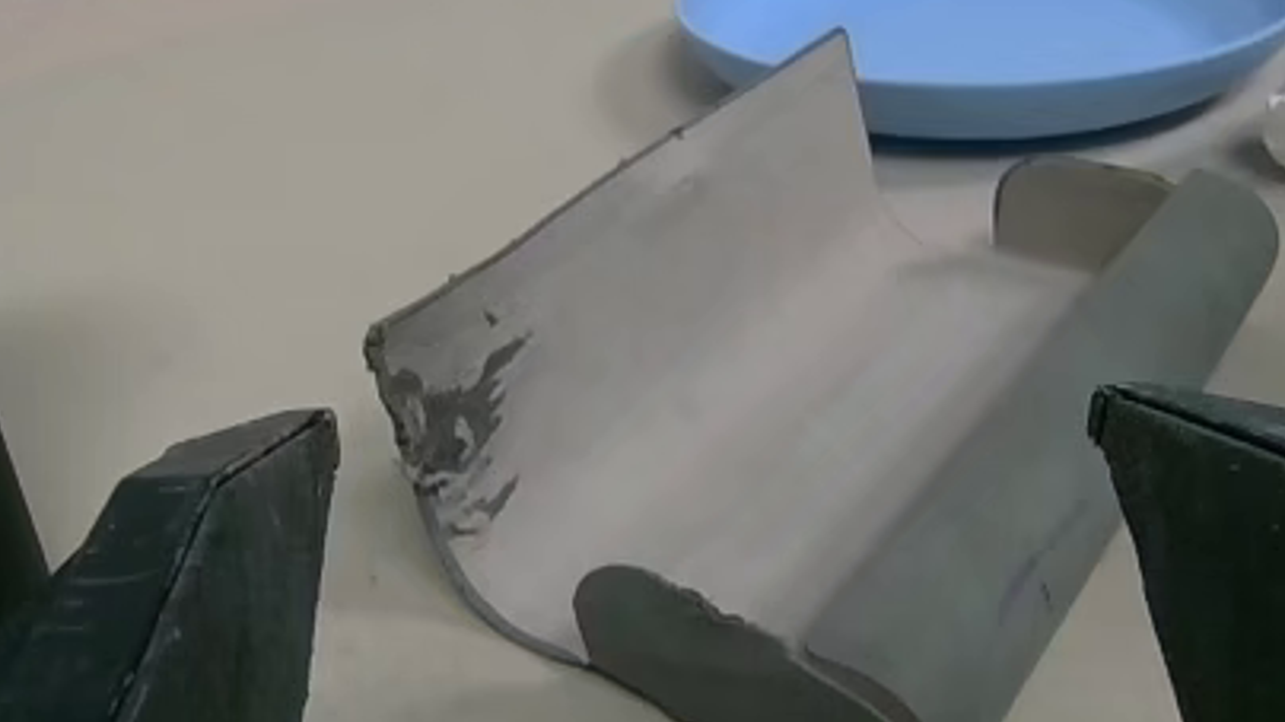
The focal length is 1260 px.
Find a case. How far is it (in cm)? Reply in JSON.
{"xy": [847, 456], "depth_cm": 23.6}
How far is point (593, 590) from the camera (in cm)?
19.0
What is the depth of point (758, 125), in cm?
27.3
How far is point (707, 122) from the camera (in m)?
0.263
